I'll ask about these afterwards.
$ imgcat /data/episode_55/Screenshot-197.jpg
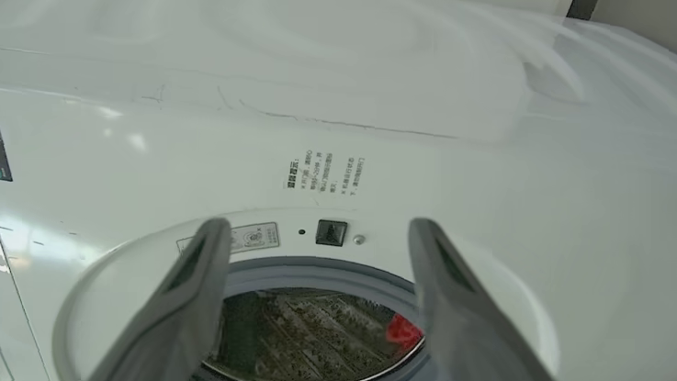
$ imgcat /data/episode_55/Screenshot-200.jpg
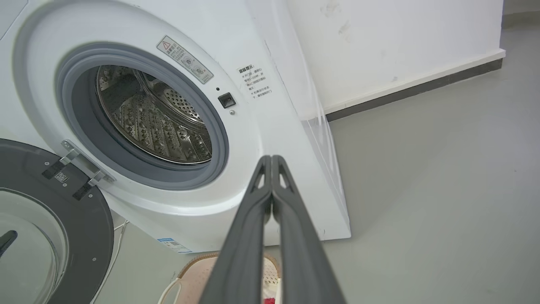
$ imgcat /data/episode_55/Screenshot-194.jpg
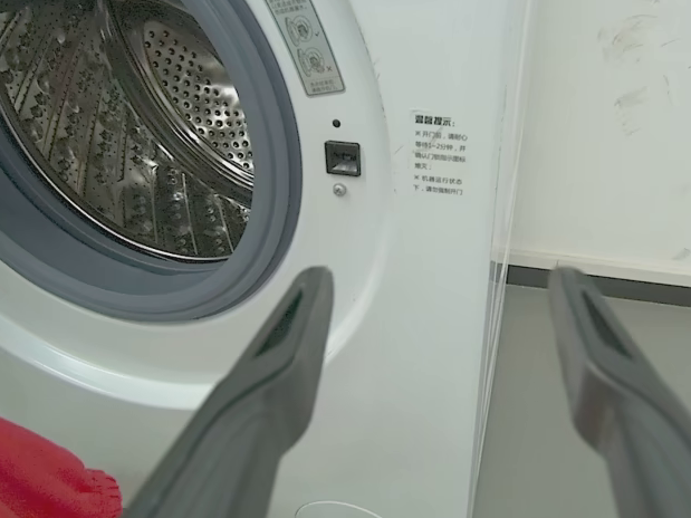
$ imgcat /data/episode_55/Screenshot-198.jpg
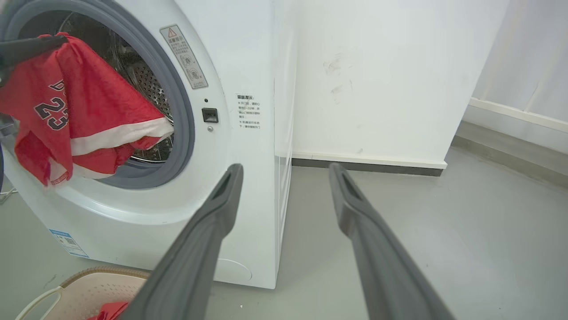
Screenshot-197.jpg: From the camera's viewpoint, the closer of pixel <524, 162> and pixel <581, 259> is pixel <524, 162>.
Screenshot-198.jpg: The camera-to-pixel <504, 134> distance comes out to 118 cm.
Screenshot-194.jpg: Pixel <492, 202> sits 31 cm from the camera.
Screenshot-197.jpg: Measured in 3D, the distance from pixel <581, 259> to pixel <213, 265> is 33 cm.
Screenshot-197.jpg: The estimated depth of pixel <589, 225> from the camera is 33 cm.
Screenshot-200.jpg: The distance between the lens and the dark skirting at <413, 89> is 83 cm.
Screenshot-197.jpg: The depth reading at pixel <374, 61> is 38 cm.
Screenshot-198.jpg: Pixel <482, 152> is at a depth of 111 cm.
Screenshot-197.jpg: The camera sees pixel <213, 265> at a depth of 9 cm.
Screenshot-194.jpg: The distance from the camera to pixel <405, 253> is 35 cm.
